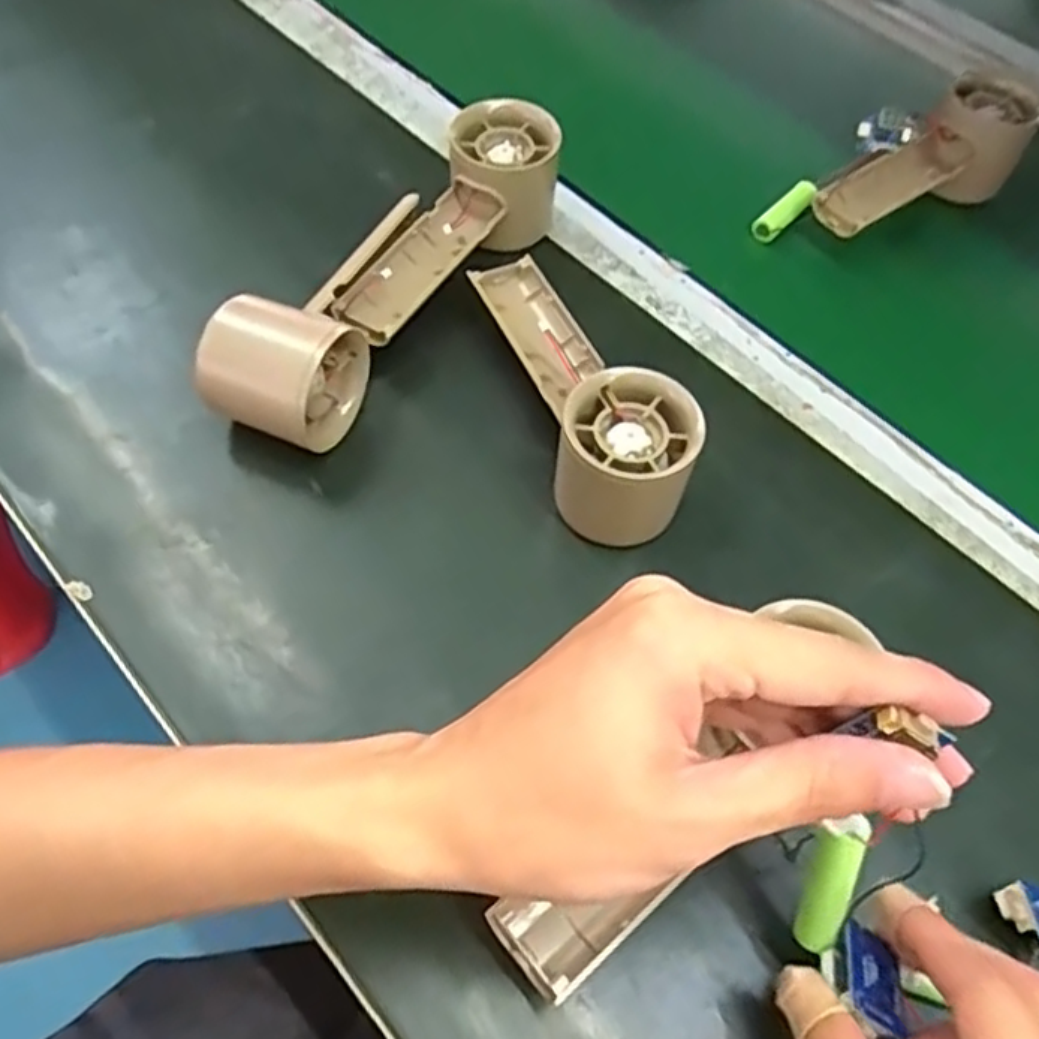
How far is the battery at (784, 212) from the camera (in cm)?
51.0
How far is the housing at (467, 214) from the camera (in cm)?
44.4
